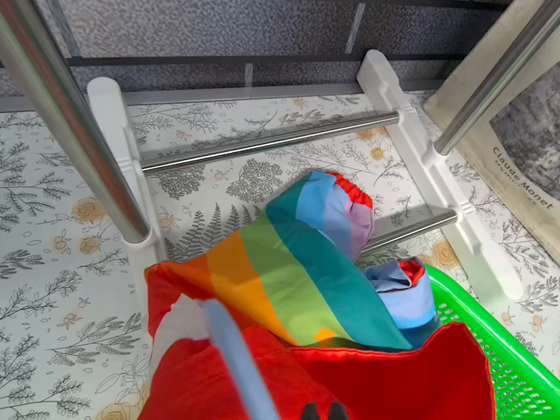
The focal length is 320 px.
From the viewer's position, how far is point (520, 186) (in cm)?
41.2

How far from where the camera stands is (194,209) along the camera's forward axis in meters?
0.390

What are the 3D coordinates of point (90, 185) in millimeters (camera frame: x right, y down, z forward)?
(-121, -14, 230)

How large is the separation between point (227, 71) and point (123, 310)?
12.81 inches

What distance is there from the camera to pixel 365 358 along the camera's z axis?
20.5 cm

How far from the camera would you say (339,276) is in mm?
237

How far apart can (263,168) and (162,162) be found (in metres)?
0.117

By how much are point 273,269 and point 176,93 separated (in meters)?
0.325

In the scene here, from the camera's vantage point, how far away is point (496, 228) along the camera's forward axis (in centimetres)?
43.6

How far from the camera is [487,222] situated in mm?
438

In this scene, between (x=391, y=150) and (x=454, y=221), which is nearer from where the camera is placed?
(x=454, y=221)

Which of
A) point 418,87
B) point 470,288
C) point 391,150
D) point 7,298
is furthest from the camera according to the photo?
point 418,87

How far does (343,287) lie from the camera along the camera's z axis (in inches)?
9.12

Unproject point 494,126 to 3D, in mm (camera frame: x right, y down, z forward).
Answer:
(288, -105, 411)

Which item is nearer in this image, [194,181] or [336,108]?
[194,181]

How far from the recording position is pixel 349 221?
0.381m

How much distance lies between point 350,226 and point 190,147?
218 mm

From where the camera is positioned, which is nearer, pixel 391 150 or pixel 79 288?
pixel 79 288

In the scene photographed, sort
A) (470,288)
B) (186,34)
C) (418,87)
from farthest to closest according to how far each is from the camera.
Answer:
1. (418,87)
2. (186,34)
3. (470,288)

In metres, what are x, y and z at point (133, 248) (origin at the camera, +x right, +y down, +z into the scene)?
(-0.130, 0.034, 0.312)

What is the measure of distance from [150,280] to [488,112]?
17.47 inches

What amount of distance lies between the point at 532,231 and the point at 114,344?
1.778 ft

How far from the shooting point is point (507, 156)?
407mm
